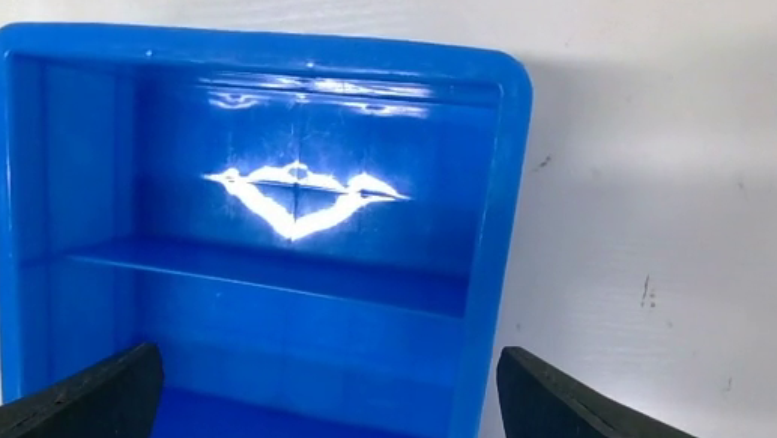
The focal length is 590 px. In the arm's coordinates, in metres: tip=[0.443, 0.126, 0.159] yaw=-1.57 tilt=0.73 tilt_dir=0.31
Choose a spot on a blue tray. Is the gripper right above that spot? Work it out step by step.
Blue tray: at (281, 209)
Going straight down, the gripper lands at: (399, 286)
Offset right in the image ≈ -0.065 m
Offset up in the image ≈ 0.028 m
Image right, in the arm's axes = (cos(yaw), sin(yaw)) = (cos(-1.57), sin(-1.57)) = (0.001, -1.000)
Image up, in the arm's axes = (-sin(yaw), cos(yaw)) = (1.000, 0.001)
Move = offset right × image right + offset up × image up = -0.065 × (0.001, -1.000) + 0.028 × (1.000, 0.001) = (0.028, 0.065) m
Target = tip + move = (0.443, 0.126) + (0.028, 0.065) = (0.471, 0.191) m
Length of the move = √(0.028² + 0.065²) = 0.071 m
Lined up (within 0.02 m)? 0.071 ≥ 0.02, so no
